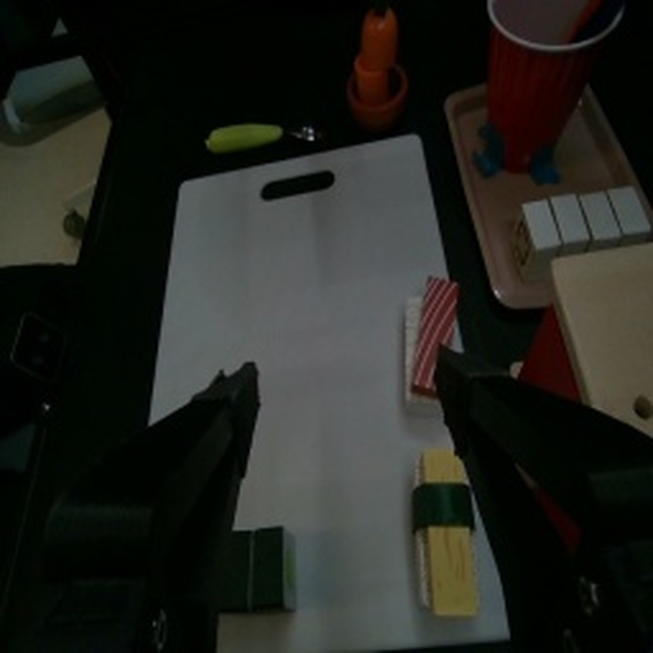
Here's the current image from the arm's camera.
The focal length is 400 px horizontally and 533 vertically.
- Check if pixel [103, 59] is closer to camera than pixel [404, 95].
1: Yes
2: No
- 2: No
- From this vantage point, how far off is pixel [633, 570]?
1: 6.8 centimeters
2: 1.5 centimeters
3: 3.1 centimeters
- 1: 6.8 centimeters
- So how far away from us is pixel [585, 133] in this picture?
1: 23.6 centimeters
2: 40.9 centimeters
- 2: 40.9 centimeters
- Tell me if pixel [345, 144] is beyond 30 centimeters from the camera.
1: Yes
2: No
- 1: Yes
